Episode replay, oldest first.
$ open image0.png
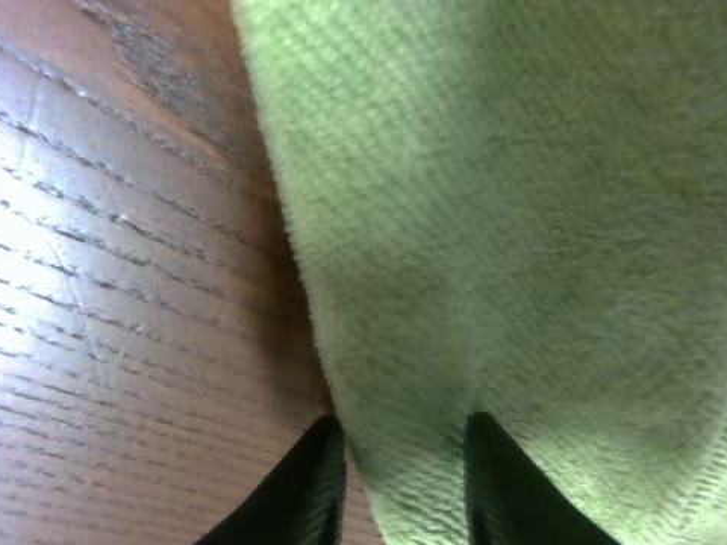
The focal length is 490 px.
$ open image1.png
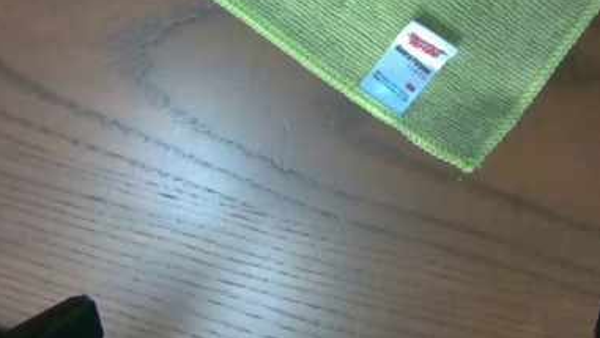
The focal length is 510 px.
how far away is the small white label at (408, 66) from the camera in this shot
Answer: Roughly 201 mm from the viewpoint.
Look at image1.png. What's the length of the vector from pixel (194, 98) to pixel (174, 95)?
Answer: Roughly 9 mm in a straight line.
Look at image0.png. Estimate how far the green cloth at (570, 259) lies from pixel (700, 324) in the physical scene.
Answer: I get 33 mm.
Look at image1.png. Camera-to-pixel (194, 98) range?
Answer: That's 226 mm.
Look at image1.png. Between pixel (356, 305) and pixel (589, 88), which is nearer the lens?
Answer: That's pixel (589, 88).
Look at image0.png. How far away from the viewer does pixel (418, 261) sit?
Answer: Depth: 78 mm.
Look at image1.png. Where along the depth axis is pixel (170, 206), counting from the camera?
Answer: The depth is 244 mm.
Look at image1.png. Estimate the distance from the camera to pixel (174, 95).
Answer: Its depth is about 228 mm.
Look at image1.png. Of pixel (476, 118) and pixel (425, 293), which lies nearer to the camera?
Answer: Pixel (476, 118) is closer.
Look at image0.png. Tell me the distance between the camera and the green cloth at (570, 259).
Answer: About 83 mm from the camera.
